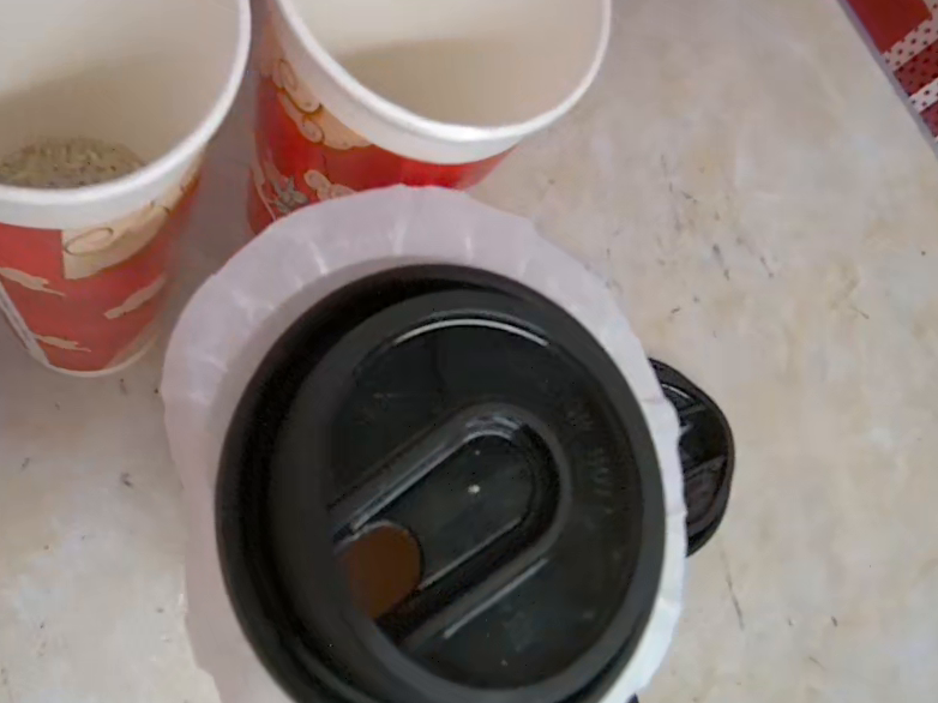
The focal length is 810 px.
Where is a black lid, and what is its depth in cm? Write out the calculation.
Position in the image: (437, 473)
Edge pixels: (247, 391), (637, 639)
Span in the image = √((637 − 247)² + (639 − 391)²) = 462 px
Actual span ≈ 8.4 cm
Depth = focal length × actual span ÷ span in the image = 810 × 8.4 ÷ 462 = 14.7 cm
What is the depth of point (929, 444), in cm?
41.9
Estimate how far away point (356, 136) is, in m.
0.196
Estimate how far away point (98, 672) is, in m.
0.294
